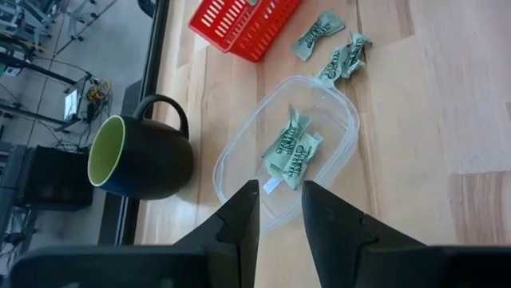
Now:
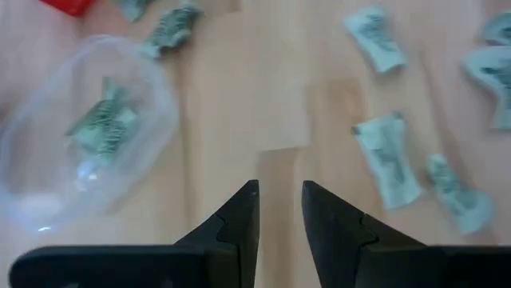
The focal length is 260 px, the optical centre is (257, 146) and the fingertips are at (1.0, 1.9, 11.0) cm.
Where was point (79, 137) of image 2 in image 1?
[270, 159]
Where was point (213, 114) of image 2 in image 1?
[394, 136]
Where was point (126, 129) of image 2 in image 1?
[307, 152]
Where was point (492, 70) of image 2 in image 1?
out of view
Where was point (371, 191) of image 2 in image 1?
out of view
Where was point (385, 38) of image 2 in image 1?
out of view
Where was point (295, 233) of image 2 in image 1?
out of view
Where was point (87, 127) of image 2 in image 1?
[275, 151]
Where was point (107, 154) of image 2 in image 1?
[293, 174]
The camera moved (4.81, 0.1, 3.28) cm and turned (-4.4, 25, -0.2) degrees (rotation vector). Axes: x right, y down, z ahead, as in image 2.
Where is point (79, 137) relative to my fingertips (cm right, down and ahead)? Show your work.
Match in image 1: (270, 159)
Lens distortion: small
Without the rotation = (270, 159) rotated by (4.4, -25, 0.2) degrees = (151, 139)
Disparity in x = 151 - 79 = 72 px
Pixels from centre = 151 - 257 = -106 px
Depth = (focal length * move right - pixels from centre * move ahead) / disparity = (260 * 4.81 - (-106) * 3.28) / 72 = (1250.6 - (-347.68)) / 72 = 1598.28 / 72 = 22.2 cm
Right of the camera: about -15.5 cm
Down from the camera: about -0.8 cm
From the fingertips = (right, down, depth) - fingertips = (-15.5, -0.8, 22.2) - (1.0, 1.9, 11.0) = (-16.5, -2.7, 11.2) cm
If I closed now, would that point be between the fingertips? no
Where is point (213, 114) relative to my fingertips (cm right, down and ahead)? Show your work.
Match in image 1: (394, 136)
Lens distortion: small
Without the rotation = (394, 136) rotated by (4.4, -25, 0.2) degrees = (270, 118)
Disparity in x = 270 - 213 = 57 px
Pixels from centre = 270 - 257 = 13 px
Depth = (focal length * move right - pixels from centre * move ahead) / disparity = (260 * 4.81 - 13 * 3.28) / 57 = (1250.6 - 42.64) / 57 = 1207.96 / 57 = 21.2 cm
Right of the camera = (x - centre x) * depth / focal length = (213 - 257) * 21.2 / 260 = -3.6 cm
Down from the camera = (y - centre y) * depth / focal length = (114 - 146) * 21.2 / 260 = -2.6 cm
From the fingertips = (right, down, depth) - fingertips = (-3.6, -2.6, 21.2) - (1.0, 1.9, 11.0) = (-4.6, -4.5, 10.2) cm
If I closed now, would that point be between the fingertips? no
